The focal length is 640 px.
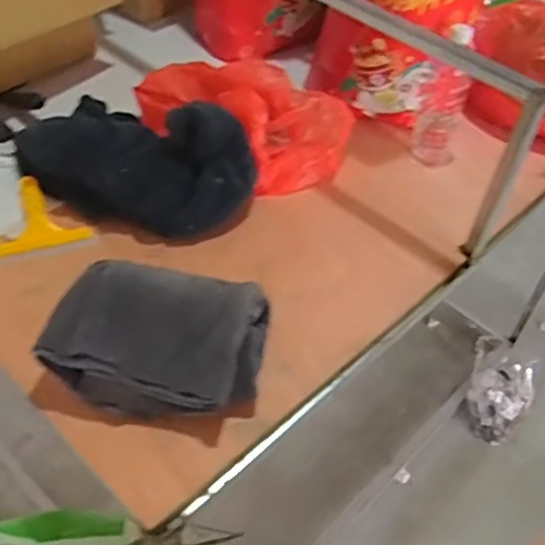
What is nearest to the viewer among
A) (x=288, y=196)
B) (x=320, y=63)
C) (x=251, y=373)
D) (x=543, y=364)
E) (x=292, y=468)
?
(x=251, y=373)

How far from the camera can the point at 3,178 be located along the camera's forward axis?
1.018 m

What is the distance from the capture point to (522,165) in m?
1.152

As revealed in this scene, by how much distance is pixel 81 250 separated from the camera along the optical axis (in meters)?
0.894

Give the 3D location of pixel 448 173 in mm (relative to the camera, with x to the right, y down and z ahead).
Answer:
(307, -172, 1115)

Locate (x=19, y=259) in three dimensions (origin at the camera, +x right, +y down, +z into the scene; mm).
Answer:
(-336, -16, 871)

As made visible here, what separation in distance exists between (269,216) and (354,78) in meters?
0.301

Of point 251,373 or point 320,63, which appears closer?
point 251,373

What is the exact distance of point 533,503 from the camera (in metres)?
1.563

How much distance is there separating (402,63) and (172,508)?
2.519 feet

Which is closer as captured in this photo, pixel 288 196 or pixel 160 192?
pixel 160 192

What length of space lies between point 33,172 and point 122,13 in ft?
1.765

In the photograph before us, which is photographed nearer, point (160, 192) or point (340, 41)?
point (160, 192)

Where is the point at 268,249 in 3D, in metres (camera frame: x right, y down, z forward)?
(-0.006, -0.033, 0.945)

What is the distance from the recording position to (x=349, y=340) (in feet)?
2.810

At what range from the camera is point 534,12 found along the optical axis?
1.179 metres

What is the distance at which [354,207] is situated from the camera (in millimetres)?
1030

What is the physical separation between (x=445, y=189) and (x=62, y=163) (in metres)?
0.624

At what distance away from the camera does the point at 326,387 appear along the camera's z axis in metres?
0.808

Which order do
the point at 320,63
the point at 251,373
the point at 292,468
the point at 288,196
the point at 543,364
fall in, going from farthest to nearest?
1. the point at 543,364
2. the point at 292,468
3. the point at 320,63
4. the point at 288,196
5. the point at 251,373

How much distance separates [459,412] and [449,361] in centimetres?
20.3

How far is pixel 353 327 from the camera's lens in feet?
2.863

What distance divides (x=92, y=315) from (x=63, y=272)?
0.569 feet
